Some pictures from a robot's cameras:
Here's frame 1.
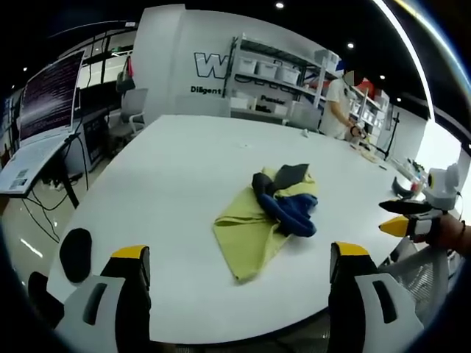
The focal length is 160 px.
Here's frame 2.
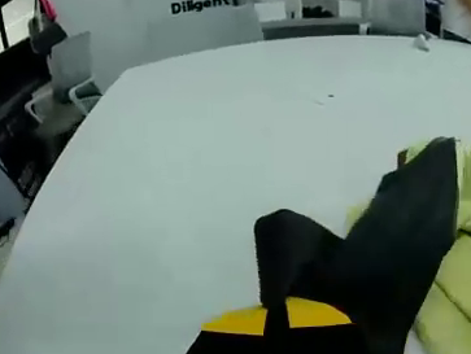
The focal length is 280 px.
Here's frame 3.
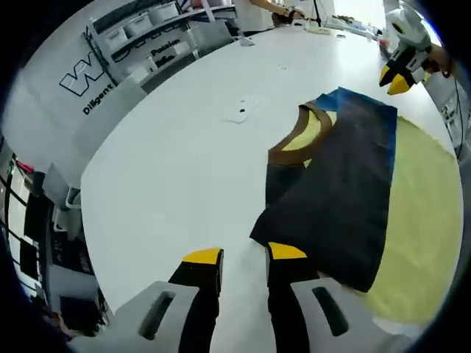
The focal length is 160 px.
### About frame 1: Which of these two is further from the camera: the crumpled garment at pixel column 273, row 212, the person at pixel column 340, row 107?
It's the person.

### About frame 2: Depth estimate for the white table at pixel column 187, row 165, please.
About 32.5 centimetres.

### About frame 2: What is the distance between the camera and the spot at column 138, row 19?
205.9 centimetres.

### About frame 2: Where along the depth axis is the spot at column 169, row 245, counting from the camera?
It's roughly 23.1 centimetres from the lens.

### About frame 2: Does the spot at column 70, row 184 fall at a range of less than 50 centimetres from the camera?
Yes.

